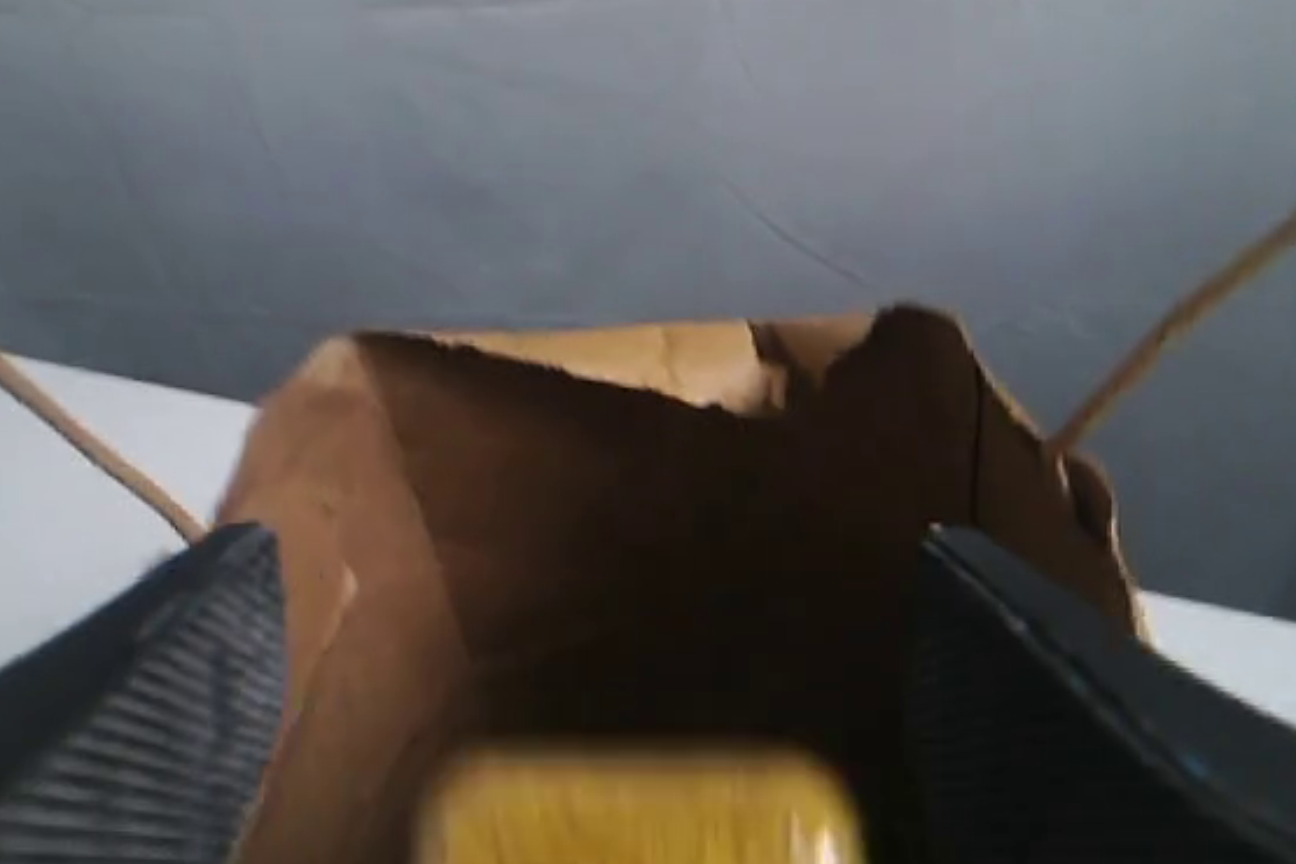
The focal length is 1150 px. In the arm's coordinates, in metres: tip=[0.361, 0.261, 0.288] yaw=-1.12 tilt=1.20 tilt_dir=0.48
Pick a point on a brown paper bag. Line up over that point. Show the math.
Brown paper bag: pixel (605, 510)
Where the gripper would land: below the picture
Gap right in the picture ≈ -0.001 m
Gap up in the picture ≈ 0.131 m
Picture right, in the arm's axes = (cos(yaw), sin(yaw)) = (cos(-1.12), sin(-1.12)) = (0.436, -0.900)
Picture up, in the arm's axes = (-sin(yaw), cos(yaw)) = (0.900, 0.436)
Move = gap right · picture right + gap up · picture up = -0.001 · (0.436, -0.900) + 0.131 · (0.900, 0.436) = (0.117, 0.058) m
Target = tip + move = (0.361, 0.261) + (0.117, 0.058) = (0.478, 0.319) m
Distance to move = √(0.117² + 0.058²) = 0.131 m
Already lined up (within 0.02 m)? 0.131 ≥ 0.02, so no
